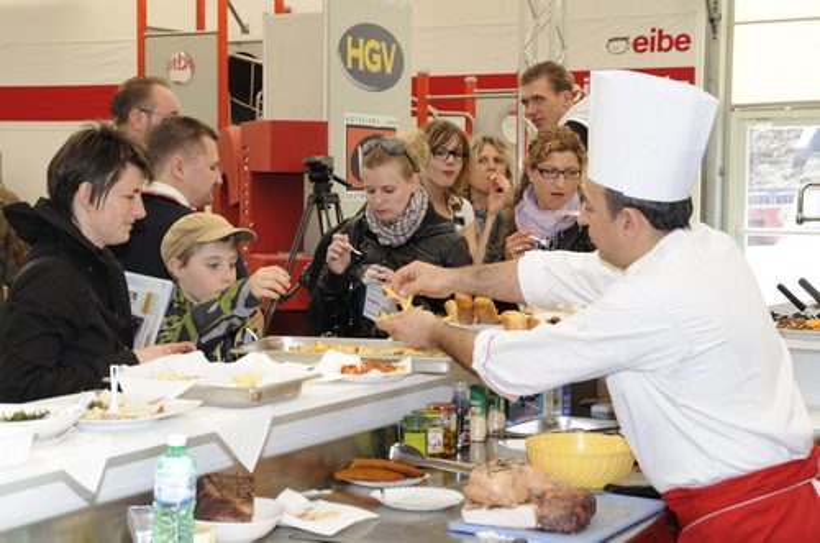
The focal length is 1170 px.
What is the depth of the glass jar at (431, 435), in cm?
290.4
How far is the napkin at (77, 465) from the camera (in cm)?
204.7
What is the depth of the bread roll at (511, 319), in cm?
347.9
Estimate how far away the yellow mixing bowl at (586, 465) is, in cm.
267.6
